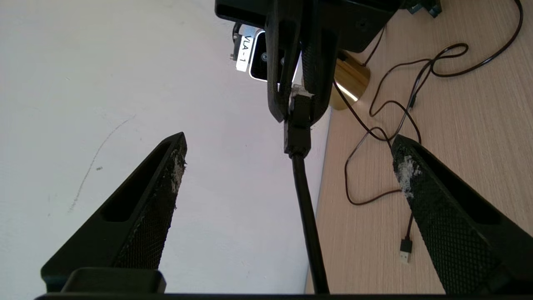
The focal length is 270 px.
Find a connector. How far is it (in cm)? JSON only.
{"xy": [406, 246], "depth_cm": 35.1}
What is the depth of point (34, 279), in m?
0.291
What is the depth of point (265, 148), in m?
0.518
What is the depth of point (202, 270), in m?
0.385
